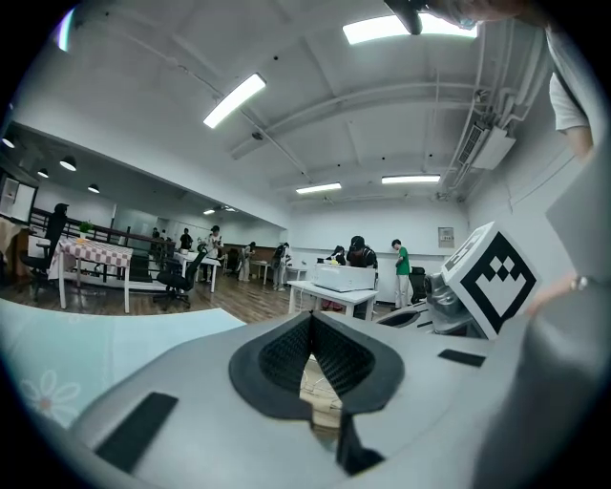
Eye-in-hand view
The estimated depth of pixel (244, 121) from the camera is 218.1 centimetres.
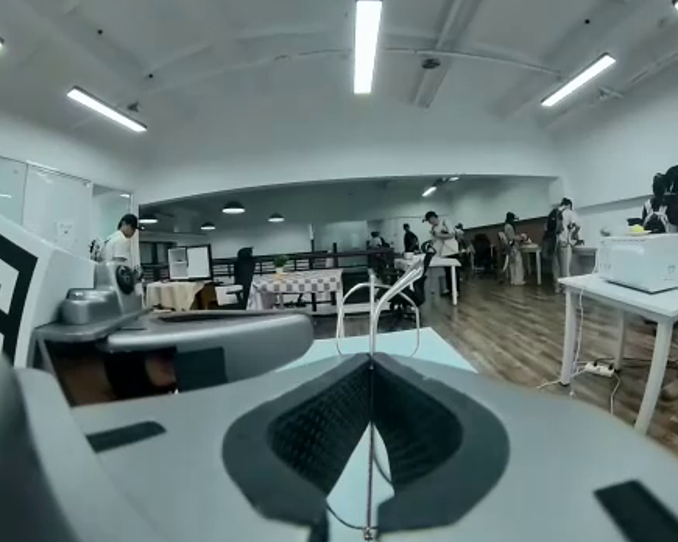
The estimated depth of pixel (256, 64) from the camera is 168.2 centimetres.
